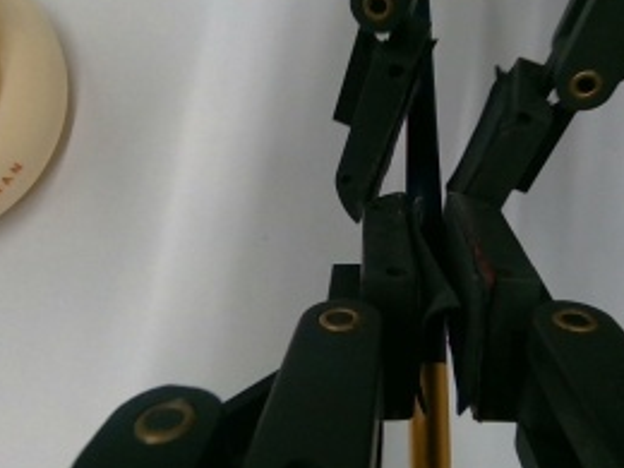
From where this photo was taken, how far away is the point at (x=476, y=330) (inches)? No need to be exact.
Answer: About 3 in.
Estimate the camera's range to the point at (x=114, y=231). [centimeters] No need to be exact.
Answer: About 20 cm.
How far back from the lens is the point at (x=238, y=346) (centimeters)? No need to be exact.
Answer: About 18 cm.
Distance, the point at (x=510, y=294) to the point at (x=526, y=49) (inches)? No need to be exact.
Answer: About 5 in.
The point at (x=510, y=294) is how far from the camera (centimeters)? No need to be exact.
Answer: About 6 cm.
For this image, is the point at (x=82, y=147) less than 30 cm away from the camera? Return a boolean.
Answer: True
